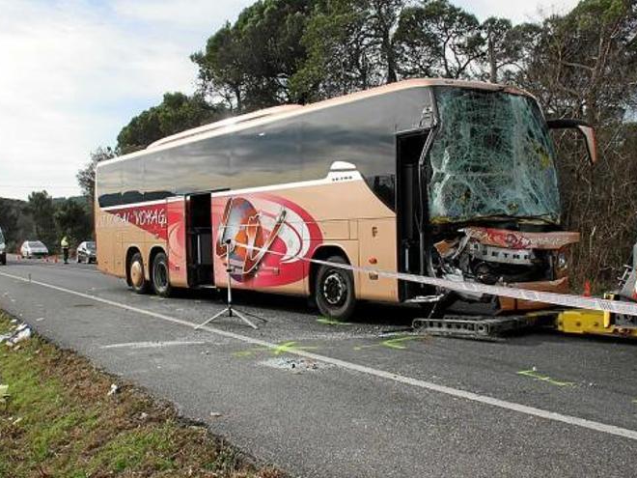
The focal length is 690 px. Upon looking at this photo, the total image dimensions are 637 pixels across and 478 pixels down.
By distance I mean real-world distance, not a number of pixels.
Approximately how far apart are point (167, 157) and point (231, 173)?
295 centimetres

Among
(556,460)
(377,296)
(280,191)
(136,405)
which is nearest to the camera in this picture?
(556,460)

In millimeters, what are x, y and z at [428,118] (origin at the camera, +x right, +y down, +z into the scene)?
(1442, -1589, 9128)

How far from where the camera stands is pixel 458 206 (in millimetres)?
9079

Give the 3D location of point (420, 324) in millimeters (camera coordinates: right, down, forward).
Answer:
(1381, 1166, 9409)

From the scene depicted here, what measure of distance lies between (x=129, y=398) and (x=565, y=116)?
1364 centimetres

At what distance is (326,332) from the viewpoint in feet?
32.1

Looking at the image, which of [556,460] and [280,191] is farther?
[280,191]

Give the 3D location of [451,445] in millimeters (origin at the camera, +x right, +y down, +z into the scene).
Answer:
(906, 1411, 4738)

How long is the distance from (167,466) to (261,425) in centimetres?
92

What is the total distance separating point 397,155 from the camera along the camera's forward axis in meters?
9.64

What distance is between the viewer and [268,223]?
40.1 ft

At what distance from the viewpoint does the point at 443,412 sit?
552 centimetres

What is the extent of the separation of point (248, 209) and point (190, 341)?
391 cm

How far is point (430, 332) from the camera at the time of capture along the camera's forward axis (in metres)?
9.16

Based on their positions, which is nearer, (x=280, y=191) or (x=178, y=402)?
(x=178, y=402)

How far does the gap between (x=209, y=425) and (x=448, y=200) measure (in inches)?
189

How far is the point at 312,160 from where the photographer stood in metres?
11.2

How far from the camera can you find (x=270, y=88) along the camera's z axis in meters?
35.1

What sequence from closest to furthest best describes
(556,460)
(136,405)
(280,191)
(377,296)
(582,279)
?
1. (556,460)
2. (136,405)
3. (377,296)
4. (280,191)
5. (582,279)

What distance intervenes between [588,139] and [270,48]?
2639 cm

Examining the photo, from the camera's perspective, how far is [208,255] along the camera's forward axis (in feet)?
48.3

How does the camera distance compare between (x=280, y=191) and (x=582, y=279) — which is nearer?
(x=280, y=191)
